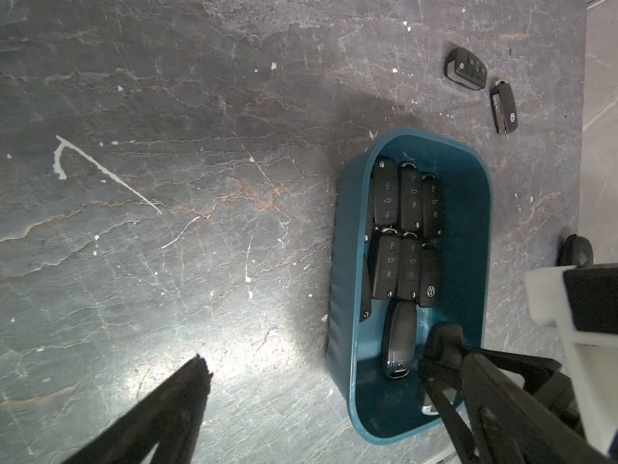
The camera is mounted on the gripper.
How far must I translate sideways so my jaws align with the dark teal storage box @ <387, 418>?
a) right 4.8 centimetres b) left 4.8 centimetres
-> a
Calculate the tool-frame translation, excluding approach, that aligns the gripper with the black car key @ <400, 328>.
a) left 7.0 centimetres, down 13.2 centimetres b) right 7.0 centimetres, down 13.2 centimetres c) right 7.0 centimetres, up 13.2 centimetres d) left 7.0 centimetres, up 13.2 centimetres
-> b
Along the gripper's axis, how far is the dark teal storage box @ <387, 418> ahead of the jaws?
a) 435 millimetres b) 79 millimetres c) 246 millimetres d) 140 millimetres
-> b
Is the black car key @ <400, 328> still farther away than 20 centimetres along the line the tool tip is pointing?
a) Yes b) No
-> b
